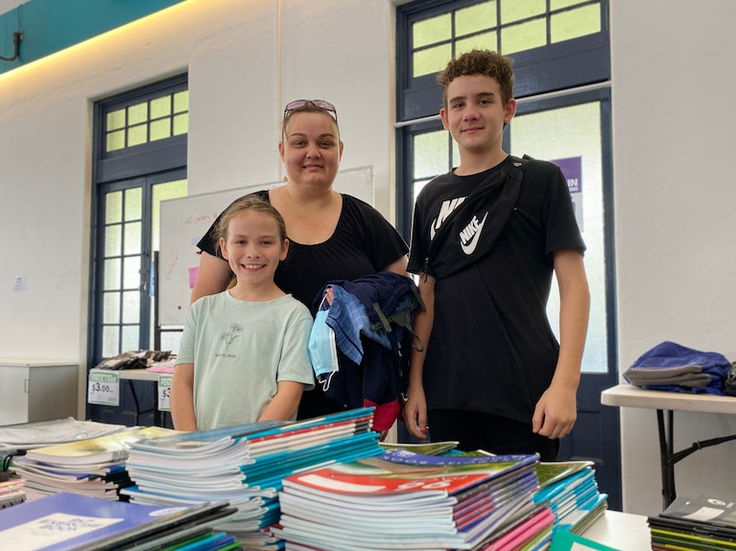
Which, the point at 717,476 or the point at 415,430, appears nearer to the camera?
the point at 415,430

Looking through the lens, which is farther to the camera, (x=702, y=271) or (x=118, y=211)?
(x=118, y=211)

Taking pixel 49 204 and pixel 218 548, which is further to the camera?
pixel 49 204

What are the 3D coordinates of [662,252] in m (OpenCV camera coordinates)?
(1.31, -0.10, 2.84)

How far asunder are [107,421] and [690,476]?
14.1 ft

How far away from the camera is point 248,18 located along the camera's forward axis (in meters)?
4.35

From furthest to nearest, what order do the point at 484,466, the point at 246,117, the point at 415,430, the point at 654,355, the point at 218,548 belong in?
the point at 246,117 > the point at 654,355 > the point at 415,430 > the point at 484,466 > the point at 218,548

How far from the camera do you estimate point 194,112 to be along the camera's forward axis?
4.63 m

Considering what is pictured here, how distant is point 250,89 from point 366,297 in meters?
3.34

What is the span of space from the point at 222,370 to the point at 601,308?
7.49 ft

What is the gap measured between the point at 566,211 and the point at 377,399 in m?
0.59

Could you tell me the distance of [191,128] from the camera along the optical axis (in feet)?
15.2

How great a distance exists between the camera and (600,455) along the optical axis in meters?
3.08

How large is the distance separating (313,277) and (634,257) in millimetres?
1938

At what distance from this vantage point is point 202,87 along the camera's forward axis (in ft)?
15.1

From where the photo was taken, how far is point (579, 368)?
4.41 ft

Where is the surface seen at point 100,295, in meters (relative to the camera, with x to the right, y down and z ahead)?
(-2.28, 0.17, 5.33)

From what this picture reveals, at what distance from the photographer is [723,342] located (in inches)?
106

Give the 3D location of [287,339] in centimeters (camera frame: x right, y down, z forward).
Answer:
(-18, 14, 138)

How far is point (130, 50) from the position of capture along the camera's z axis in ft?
16.7

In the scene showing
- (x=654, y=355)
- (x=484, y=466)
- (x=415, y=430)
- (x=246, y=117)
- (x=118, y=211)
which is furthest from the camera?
(x=118, y=211)

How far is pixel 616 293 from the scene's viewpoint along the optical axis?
9.87ft

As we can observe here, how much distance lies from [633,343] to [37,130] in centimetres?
533
